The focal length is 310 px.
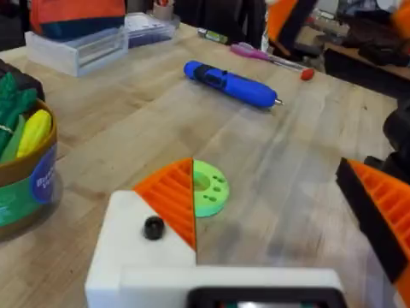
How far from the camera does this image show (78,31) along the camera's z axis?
584mm

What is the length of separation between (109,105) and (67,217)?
0.817 ft

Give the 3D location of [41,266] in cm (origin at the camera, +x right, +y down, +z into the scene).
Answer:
(-15.1, 10.4, 28.1)

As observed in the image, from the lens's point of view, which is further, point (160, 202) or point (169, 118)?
point (169, 118)

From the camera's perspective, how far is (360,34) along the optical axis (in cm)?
163.9

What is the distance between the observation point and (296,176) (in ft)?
1.576

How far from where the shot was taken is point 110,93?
0.559 meters

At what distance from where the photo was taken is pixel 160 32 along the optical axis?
81.6 centimetres

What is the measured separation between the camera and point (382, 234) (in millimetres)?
160

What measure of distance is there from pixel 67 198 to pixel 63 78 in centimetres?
30.4

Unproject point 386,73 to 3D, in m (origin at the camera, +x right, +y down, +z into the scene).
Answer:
(0.807, -0.359, 1.418)

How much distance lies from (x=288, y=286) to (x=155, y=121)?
442 millimetres

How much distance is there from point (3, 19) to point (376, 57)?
316.3 cm

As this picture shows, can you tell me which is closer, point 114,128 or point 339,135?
point 114,128

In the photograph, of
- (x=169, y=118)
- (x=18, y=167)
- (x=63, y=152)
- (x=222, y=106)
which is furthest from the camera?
(x=222, y=106)

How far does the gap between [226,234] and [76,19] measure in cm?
48.0

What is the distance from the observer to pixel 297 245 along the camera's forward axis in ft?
1.213

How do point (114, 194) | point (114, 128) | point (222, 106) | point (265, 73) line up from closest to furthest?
point (114, 194)
point (114, 128)
point (222, 106)
point (265, 73)

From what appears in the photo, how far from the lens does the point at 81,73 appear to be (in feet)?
1.921

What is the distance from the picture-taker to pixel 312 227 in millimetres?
400

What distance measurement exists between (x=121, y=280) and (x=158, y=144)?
1.215ft

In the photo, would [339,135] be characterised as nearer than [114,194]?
No

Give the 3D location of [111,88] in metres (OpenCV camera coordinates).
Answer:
(-0.174, -0.122, 0.574)
